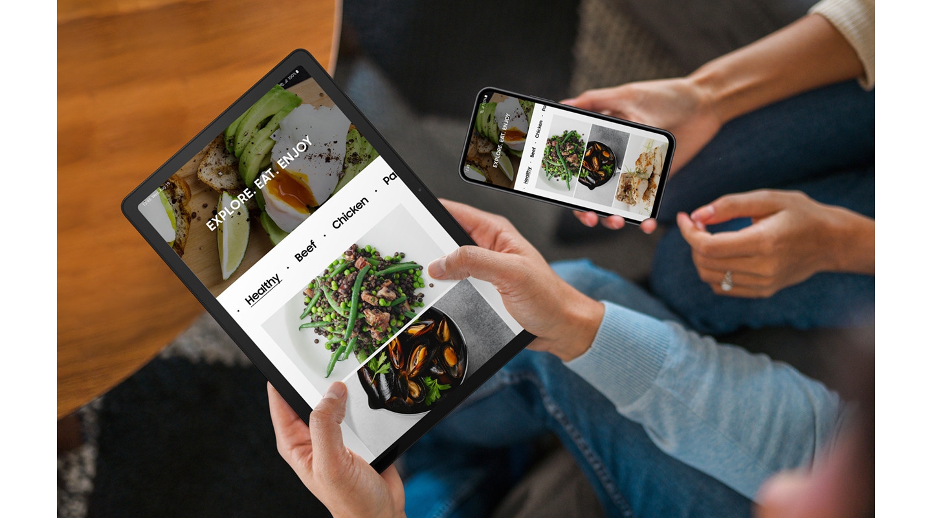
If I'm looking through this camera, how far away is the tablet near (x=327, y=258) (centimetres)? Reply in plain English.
The tablet near (x=327, y=258) sits 38.7 centimetres from the camera.
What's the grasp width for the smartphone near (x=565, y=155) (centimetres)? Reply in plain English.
The width across the smartphone near (x=565, y=155) works out to 7.6 centimetres.
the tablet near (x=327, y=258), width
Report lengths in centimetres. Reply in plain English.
The estimated width of the tablet near (x=327, y=258) is 16.2 centimetres.
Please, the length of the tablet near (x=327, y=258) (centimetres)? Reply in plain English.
Lengthwise, the tablet near (x=327, y=258) comes in at around 24.7 centimetres.
